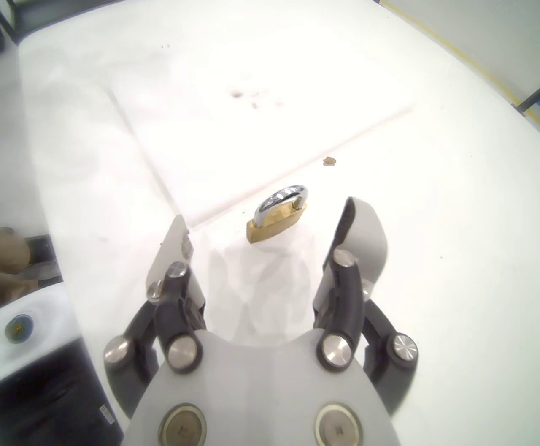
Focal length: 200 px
Need the farther of the tiny brown crumb at (329, 161) and the small brass padlock at (276, 222) from the camera. Answer in a sentence.
Between the tiny brown crumb at (329, 161) and the small brass padlock at (276, 222), the object deeper in the scene is the tiny brown crumb.

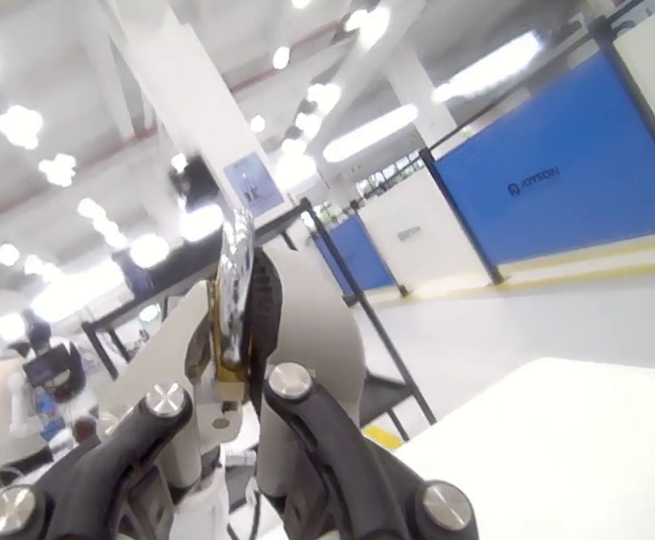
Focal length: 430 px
Need the farther of the spot at pixel (349, 77) and the spot at pixel (612, 489) from the camera. Answer in a sentence.
Between the spot at pixel (349, 77) and the spot at pixel (612, 489), the object deeper in the scene is the spot at pixel (349, 77).

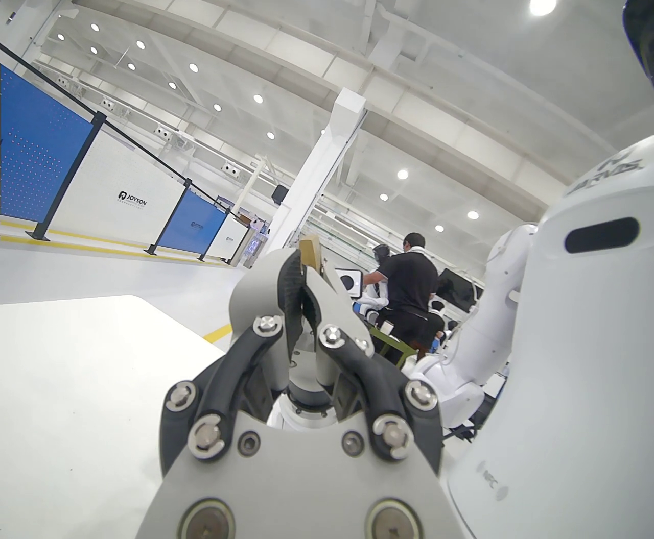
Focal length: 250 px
Need the farther of the lock at (310, 251) and the spot at pixel (526, 146) from the camera. Answer in a sentence.
Between the lock at (310, 251) and the spot at pixel (526, 146), the object deeper in the scene is the spot at pixel (526, 146).

